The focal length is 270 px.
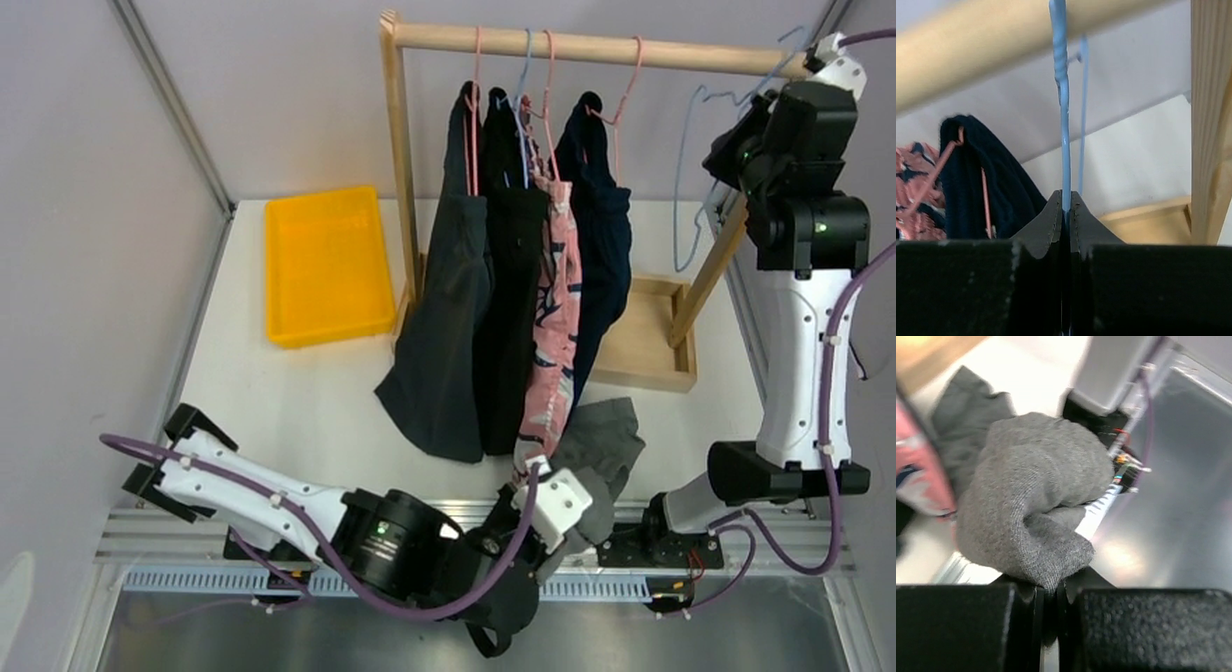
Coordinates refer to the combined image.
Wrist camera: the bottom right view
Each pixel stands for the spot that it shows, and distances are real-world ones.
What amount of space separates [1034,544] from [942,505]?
9.83 inches

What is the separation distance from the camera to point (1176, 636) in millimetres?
30

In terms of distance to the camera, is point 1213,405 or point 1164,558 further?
point 1213,405

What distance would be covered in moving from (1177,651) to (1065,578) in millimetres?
57

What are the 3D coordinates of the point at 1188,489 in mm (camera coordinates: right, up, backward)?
(219, 25, -482)

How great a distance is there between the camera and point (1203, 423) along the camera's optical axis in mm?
523

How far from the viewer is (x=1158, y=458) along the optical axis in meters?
0.49

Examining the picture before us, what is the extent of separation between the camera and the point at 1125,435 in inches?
19.34

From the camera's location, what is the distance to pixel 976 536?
10.6 cm

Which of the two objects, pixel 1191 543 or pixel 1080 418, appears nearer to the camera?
pixel 1080 418

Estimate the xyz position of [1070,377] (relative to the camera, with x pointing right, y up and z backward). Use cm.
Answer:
(1.2, 23.9, -51.2)

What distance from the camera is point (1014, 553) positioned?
0.296 feet

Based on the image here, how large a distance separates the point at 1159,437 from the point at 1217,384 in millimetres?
179

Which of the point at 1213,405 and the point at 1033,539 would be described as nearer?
the point at 1033,539

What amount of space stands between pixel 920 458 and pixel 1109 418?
0.742ft

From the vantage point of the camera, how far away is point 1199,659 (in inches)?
1.14

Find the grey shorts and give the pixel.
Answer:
(1031, 507)

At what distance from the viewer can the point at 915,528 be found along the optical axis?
40.0 centimetres
